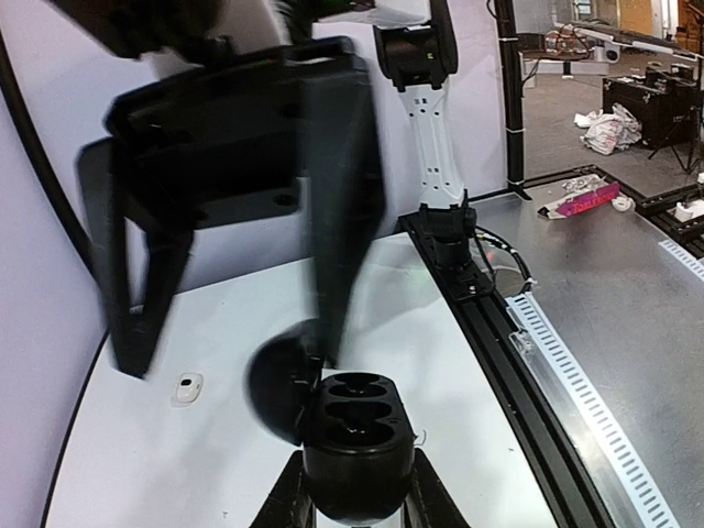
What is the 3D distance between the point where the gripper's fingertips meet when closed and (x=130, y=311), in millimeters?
83

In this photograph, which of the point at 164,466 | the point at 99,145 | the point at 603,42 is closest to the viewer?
the point at 99,145

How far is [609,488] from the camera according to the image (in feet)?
0.949

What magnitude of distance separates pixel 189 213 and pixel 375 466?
129mm

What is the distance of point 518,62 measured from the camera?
63.8cm

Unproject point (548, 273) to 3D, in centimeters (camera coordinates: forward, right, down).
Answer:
(58.2, 34.8, 1.3)

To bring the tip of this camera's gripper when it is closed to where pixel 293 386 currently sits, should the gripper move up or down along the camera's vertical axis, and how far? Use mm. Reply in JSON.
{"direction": "up", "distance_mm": 25}

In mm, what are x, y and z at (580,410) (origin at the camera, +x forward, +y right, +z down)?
(378, 289, 178)

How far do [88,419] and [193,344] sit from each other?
254mm

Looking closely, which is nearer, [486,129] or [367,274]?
[367,274]

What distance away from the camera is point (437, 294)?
614 millimetres

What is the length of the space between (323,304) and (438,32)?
407 mm

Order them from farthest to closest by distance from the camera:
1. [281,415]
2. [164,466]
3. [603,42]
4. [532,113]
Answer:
[532,113], [603,42], [164,466], [281,415]

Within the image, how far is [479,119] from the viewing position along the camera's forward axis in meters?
0.736

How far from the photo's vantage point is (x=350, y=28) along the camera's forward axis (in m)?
0.581

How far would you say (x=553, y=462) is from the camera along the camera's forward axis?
1.116ft

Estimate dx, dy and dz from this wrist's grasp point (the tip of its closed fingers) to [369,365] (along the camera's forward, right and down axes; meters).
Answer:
(0.437, 0.033, 0.089)

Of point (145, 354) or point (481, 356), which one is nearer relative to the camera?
point (145, 354)

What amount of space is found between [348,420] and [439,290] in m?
0.564

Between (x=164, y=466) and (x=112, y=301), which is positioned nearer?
(x=112, y=301)

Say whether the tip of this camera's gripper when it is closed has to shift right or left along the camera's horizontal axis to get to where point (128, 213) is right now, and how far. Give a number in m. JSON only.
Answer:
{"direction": "left", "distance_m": 0.077}

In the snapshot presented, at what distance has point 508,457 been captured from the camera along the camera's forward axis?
364mm

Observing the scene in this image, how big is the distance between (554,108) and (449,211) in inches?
160.32

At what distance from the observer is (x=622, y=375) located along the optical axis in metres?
0.393

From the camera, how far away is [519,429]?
1.274ft

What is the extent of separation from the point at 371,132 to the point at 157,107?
7.9 centimetres

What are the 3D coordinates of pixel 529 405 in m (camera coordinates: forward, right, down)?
(0.409, 0.230, 0.173)
